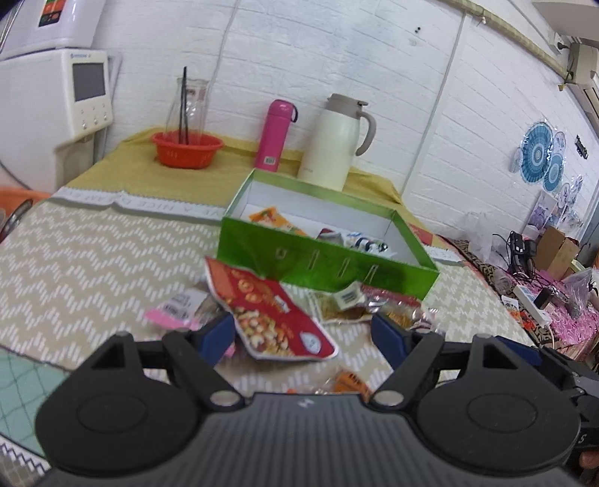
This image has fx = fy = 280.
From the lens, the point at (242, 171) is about 66 cm away.
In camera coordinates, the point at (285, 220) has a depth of 43 cm.
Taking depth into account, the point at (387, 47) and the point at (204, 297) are 83 cm apart.
